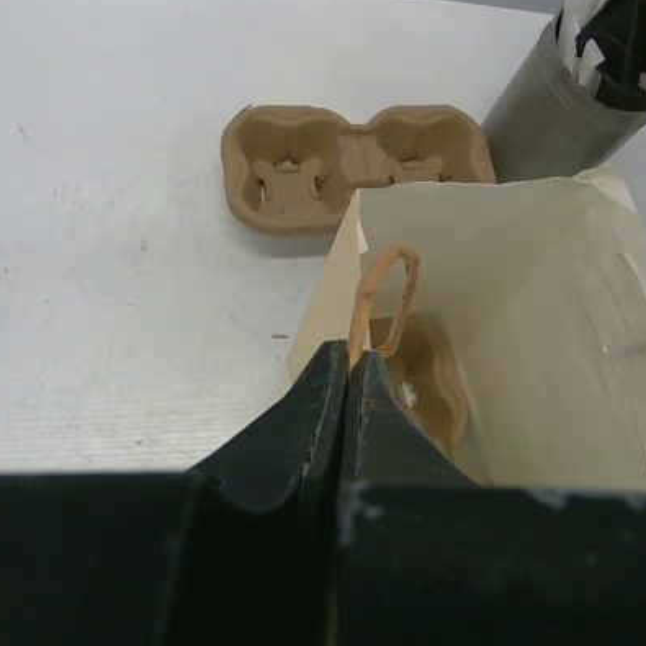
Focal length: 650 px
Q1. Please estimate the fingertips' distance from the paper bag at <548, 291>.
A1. about 21 cm

